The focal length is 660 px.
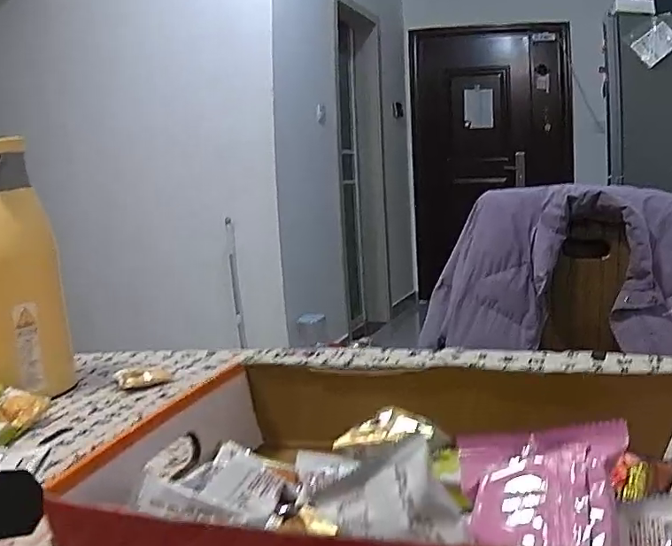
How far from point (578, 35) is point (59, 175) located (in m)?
3.522

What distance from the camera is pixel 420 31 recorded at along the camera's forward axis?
4.784 m

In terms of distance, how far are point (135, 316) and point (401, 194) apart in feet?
7.452

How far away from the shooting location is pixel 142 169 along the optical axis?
3.149m

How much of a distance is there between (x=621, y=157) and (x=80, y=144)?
266.9cm

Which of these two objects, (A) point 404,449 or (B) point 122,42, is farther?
(B) point 122,42

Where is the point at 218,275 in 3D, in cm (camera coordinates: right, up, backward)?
(-55.4, 0.2, -309.2)

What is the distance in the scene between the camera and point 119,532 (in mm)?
270

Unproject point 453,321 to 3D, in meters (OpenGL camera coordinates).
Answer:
(0.226, -0.093, -1.255)

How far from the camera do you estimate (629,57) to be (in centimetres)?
277.5

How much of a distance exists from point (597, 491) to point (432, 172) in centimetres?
478.2

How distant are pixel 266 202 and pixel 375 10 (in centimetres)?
201.1

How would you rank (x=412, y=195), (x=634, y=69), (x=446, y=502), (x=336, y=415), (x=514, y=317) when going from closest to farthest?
(x=446, y=502) < (x=336, y=415) < (x=514, y=317) < (x=634, y=69) < (x=412, y=195)

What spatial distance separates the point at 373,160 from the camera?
427.1 cm

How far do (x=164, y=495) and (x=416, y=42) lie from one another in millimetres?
4914

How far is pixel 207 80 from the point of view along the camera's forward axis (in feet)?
9.761

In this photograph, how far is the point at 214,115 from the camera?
2.987 meters

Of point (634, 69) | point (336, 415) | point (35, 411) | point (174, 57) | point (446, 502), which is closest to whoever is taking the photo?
point (446, 502)

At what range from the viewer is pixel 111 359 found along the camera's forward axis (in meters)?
0.884

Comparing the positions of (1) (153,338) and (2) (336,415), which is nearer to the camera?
(2) (336,415)

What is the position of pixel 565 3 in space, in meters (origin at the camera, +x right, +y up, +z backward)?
(1.535, 2.059, -4.360)

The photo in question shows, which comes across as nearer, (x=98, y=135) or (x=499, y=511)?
(x=499, y=511)

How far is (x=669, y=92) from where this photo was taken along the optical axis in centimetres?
272.7
